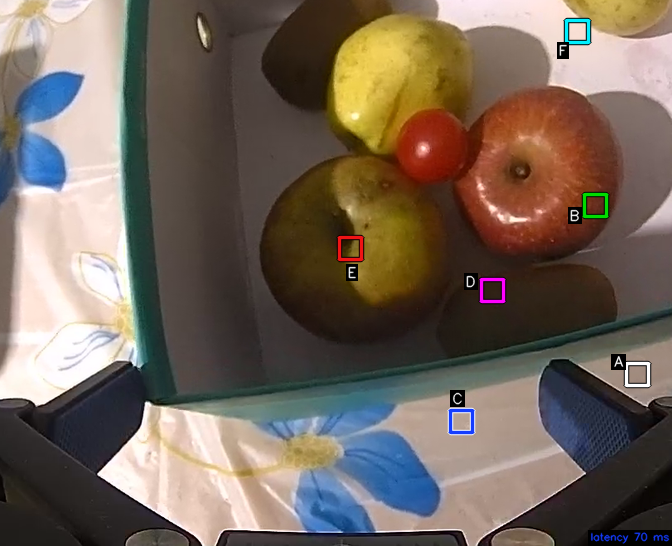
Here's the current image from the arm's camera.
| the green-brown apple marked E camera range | 21 cm |
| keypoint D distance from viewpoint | 22 cm |
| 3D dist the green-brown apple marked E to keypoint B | 9 cm |
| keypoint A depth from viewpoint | 23 cm |
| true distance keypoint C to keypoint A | 8 cm |
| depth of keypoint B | 21 cm |
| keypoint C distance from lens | 24 cm |
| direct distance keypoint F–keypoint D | 15 cm |
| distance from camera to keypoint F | 28 cm |
